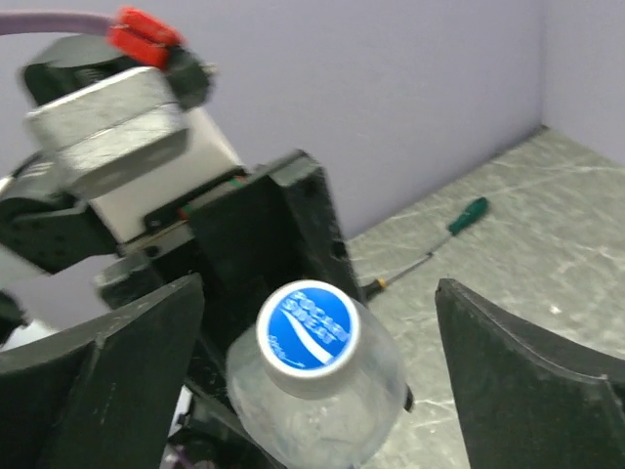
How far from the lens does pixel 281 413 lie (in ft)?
0.48

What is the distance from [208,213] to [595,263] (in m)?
0.60

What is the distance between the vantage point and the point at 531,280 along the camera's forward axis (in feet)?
1.98

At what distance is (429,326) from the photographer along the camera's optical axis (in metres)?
0.62

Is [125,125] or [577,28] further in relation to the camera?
[577,28]

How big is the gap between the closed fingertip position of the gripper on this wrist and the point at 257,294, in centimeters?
6.9

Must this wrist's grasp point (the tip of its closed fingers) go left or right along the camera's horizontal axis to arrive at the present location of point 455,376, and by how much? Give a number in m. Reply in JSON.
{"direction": "right", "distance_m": 0.041}

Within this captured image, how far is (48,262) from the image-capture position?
0.27 m

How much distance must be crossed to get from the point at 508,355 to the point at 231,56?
595mm

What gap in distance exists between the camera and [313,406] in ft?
0.46

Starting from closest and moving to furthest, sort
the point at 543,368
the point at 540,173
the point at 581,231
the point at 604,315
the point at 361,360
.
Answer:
the point at 543,368 → the point at 361,360 → the point at 604,315 → the point at 581,231 → the point at 540,173

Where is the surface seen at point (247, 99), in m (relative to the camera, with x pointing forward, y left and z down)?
(0.630, 0.095, -0.200)

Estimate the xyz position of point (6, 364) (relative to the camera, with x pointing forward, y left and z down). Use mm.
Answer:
(74, 52, 22)

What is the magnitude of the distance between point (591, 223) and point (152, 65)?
0.69 metres

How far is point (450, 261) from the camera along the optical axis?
68.5 centimetres

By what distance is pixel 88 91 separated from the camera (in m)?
0.13

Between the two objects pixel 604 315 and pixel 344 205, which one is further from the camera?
pixel 344 205

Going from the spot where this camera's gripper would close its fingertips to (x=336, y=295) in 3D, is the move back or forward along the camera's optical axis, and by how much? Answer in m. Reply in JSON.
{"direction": "back", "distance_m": 0.025}

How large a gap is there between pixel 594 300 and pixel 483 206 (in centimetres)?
22.9

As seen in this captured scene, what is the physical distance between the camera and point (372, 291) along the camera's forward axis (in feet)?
2.27

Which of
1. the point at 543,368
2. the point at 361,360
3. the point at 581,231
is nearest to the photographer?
the point at 543,368

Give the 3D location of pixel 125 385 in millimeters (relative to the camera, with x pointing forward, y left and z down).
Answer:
(99, 43, 35)

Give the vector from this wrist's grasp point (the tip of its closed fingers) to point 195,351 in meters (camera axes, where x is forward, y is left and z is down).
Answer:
(0.027, 0.050, 0.030)

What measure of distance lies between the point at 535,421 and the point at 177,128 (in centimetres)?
12.4

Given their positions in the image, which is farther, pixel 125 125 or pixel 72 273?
pixel 72 273

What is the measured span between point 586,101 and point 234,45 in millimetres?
589

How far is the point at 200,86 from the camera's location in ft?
0.49
